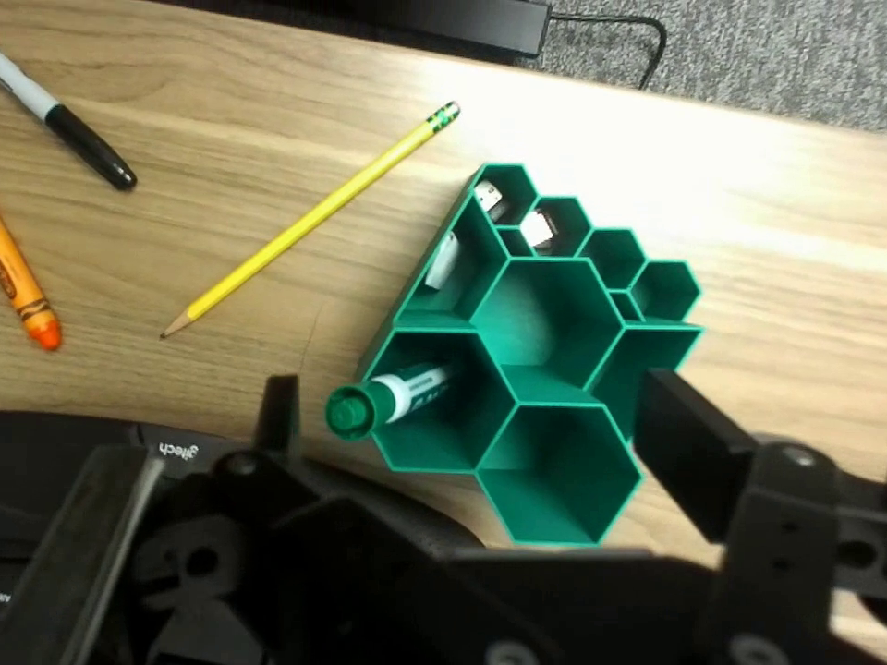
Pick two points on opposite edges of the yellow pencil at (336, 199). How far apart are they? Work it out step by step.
Actual span ≈ 18.7 cm
Edge pixels: (161, 336), (457, 106)
Span in pixels = √((457 - 161)² + (336 - 106)²) = 375 px
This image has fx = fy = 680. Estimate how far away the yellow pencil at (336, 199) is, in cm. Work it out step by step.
Distance from the camera = focal length × actual span / span in pixels = 680 × 18.7 / 375 = 33.9 cm
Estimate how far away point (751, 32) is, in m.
1.02
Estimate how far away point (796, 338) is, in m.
0.33
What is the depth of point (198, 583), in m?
0.11
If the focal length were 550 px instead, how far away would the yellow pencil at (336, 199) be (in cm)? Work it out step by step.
Distance from the camera = focal length × actual span / span in pixels = 550 × 18.7 / 375 = 27.4 cm
